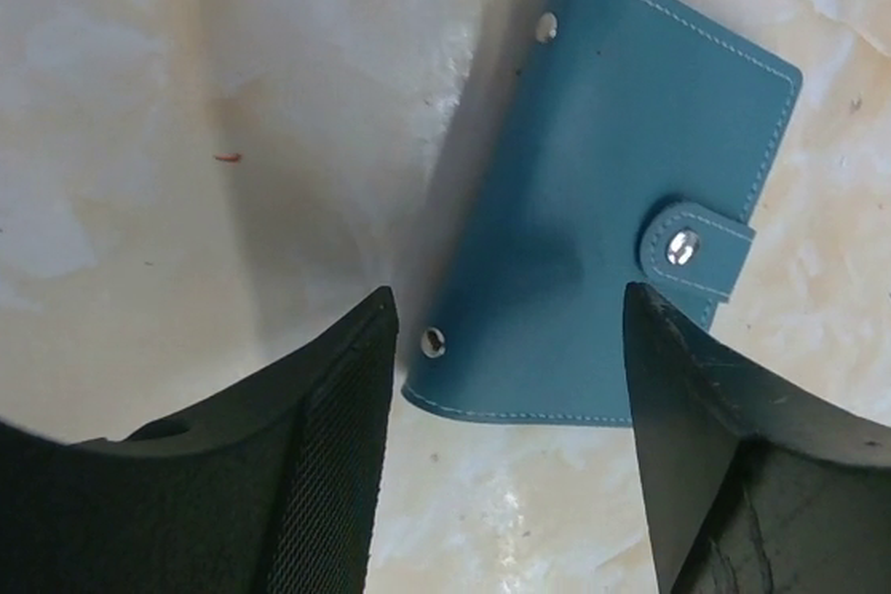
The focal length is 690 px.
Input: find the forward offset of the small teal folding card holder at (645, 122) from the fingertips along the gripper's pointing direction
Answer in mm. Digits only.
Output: 37
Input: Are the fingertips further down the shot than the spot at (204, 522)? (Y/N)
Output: N
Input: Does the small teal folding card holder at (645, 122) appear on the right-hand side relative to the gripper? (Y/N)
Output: Y
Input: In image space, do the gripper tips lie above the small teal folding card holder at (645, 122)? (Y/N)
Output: N
